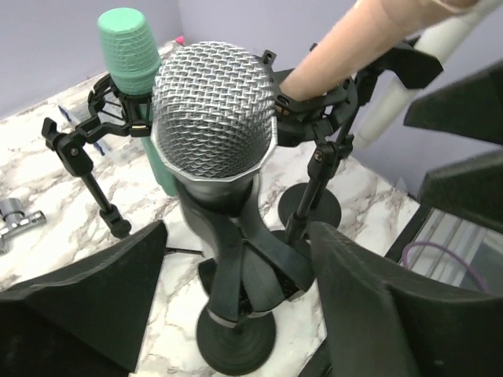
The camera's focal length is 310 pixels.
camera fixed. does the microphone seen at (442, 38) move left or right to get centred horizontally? left
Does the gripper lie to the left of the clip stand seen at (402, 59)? yes
